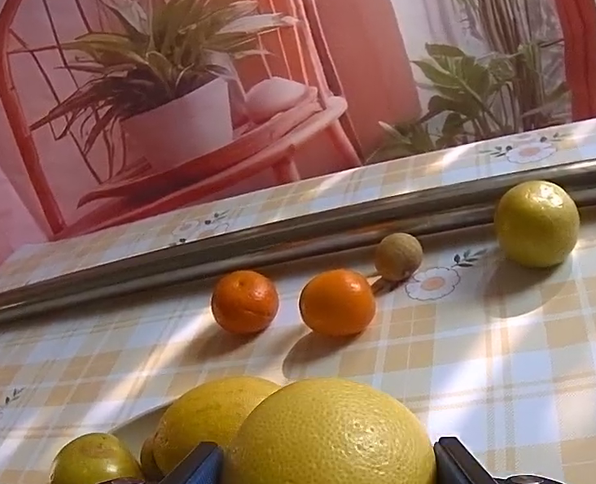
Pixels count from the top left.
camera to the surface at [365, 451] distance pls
roughly 114 millimetres
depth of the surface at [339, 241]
roughly 385 millimetres
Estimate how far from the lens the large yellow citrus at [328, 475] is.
roughly 110 millimetres
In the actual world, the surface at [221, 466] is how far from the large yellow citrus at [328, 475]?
roughly 24 millimetres
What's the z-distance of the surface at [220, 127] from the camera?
roughly 764 millimetres
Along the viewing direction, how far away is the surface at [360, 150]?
roughly 863 millimetres
